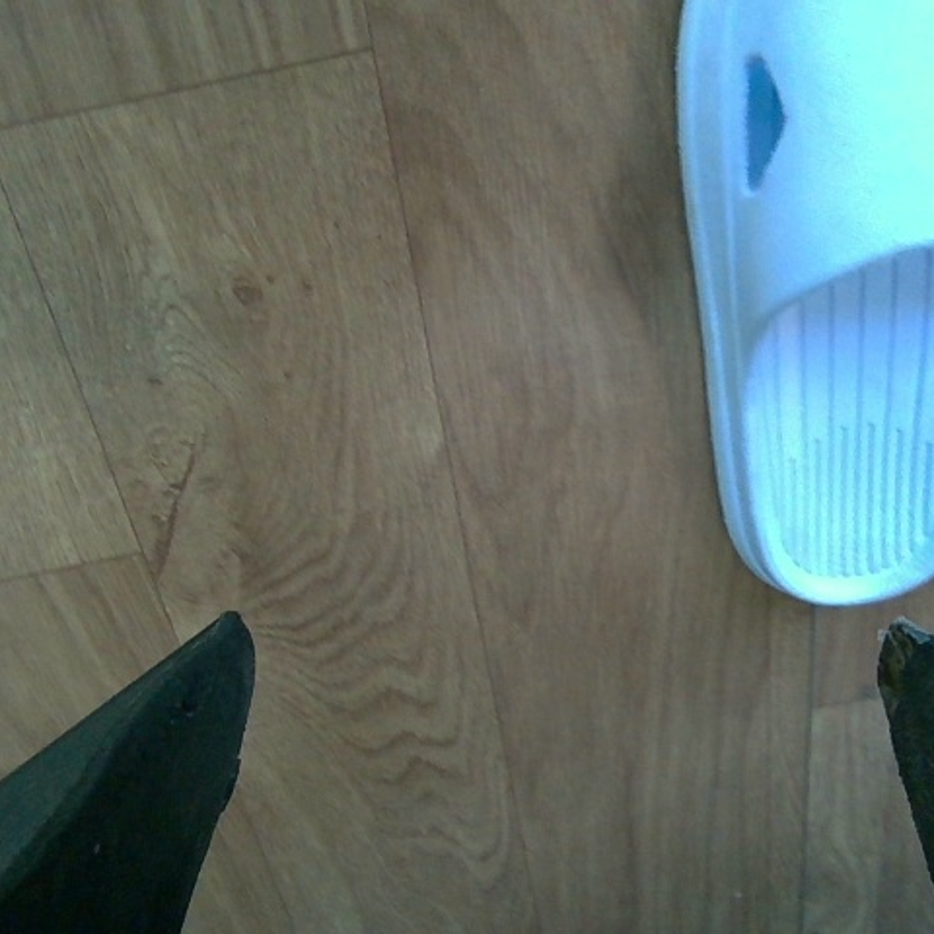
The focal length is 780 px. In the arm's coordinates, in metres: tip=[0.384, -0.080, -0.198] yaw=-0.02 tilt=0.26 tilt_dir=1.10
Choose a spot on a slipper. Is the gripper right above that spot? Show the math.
Slipper: at (901, 164)
Spot straight below the gripper: (460, 406)
Error right in the image ≈ 0.091 m
Error up in the image ≈ 0.069 m
Image right, in the arm's axes = (cos(yaw), sin(yaw)) = (cos(-0.02), sin(-0.02)) = (1.000, -0.020)
Image up, in the arm's axes = (-sin(yaw), cos(yaw)) = (0.020, 1.000)
Move = error right × image right + error up × image up = 0.091 × (1.000, -0.020) + 0.069 × (0.020, 1.000) = (0.092, 0.067) m
Goal = tip + move = (0.384, -0.080) + (0.092, 0.067) = (0.476, -0.013) m
Length of the move = √(0.092² + 0.067²) = 0.114 m
Lined up (within 0.02 m)? 0.114 ≥ 0.02, so no
